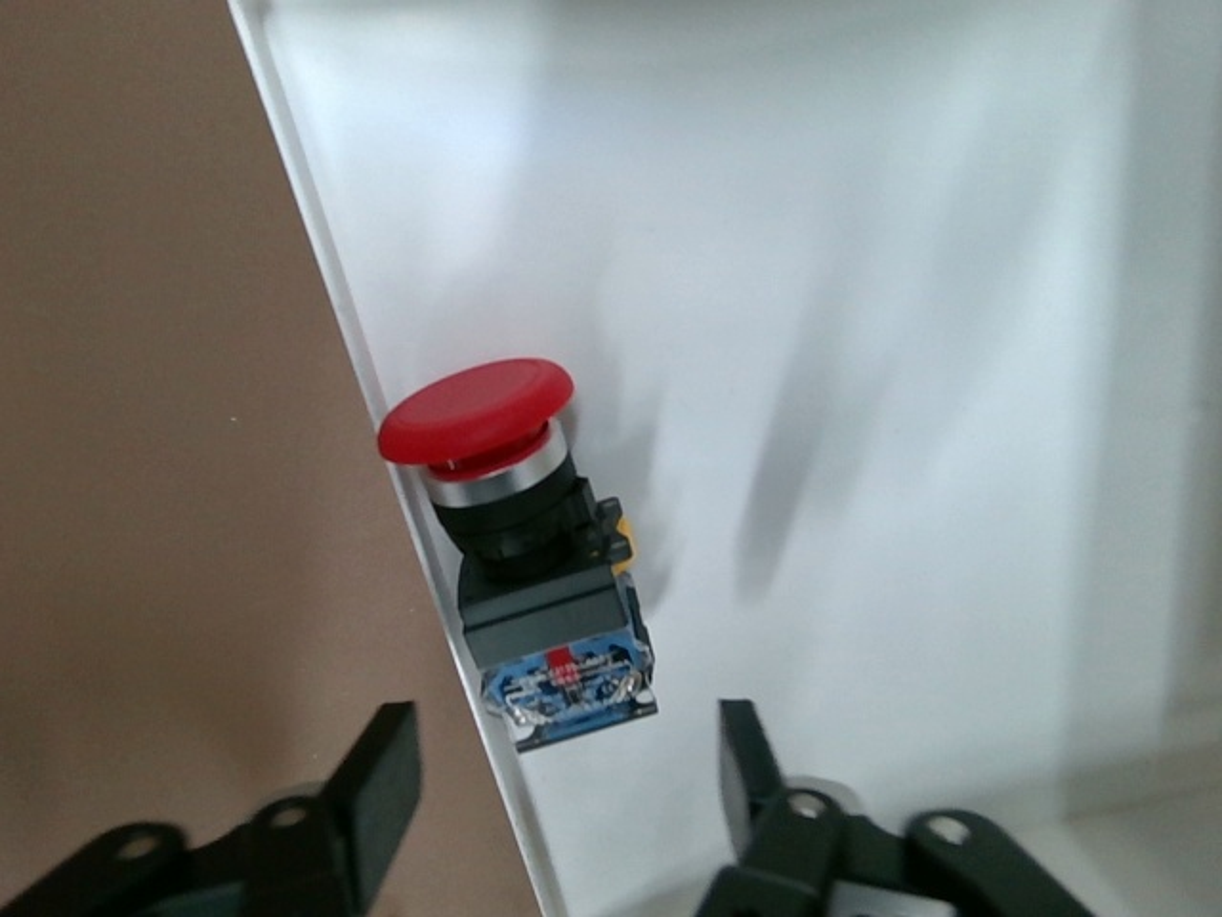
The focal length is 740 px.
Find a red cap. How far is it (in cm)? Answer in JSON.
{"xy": [482, 419], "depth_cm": 14.2}
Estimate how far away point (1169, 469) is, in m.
0.209
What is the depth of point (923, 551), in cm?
21.3
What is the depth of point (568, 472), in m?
0.156
